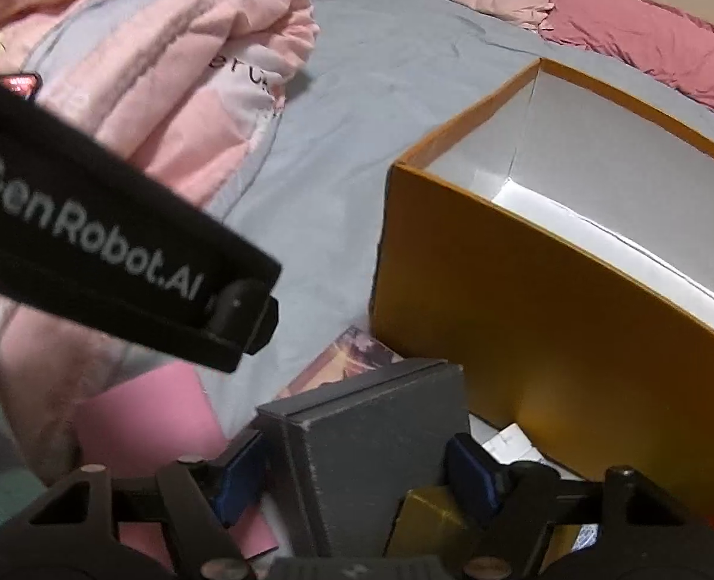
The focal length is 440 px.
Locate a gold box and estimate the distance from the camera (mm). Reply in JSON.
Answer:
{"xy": [431, 520], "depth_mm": 116}

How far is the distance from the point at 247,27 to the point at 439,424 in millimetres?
352

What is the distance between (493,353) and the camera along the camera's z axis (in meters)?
0.184

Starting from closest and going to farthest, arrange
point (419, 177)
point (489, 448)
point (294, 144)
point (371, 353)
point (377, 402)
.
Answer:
point (377, 402) < point (419, 177) < point (489, 448) < point (371, 353) < point (294, 144)

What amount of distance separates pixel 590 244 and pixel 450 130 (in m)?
0.194

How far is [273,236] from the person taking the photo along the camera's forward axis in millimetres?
297

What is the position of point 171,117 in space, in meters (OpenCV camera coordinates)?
(-0.136, -0.131, 0.295)

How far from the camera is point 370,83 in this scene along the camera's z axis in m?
0.486

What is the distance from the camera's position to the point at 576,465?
0.190 m

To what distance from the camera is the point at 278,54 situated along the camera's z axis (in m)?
0.383

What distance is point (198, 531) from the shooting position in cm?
6.2

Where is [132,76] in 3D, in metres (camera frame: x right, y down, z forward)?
(-0.147, -0.145, 0.244)

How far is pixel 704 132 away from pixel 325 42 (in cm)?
66.5

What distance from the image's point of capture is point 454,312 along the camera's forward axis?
0.603ft

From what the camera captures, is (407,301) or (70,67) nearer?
(407,301)

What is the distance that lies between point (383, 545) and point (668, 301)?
0.396 feet

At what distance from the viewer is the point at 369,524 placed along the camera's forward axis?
12.3 centimetres

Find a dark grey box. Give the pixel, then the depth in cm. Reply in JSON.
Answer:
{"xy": [377, 441], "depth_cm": 12.7}

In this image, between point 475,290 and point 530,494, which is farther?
point 475,290
